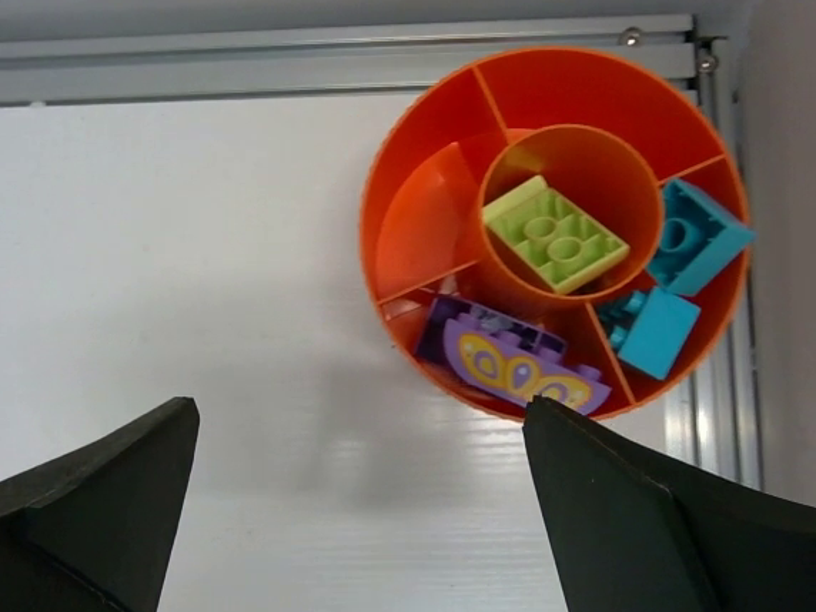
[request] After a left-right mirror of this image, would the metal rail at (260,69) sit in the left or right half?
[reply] right
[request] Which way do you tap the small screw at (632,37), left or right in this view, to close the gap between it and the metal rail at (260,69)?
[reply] left
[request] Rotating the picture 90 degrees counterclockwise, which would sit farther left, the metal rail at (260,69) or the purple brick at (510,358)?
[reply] the metal rail
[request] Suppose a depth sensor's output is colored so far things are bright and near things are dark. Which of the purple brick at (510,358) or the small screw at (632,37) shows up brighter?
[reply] the small screw
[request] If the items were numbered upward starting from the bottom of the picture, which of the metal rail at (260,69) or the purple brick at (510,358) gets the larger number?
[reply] the metal rail
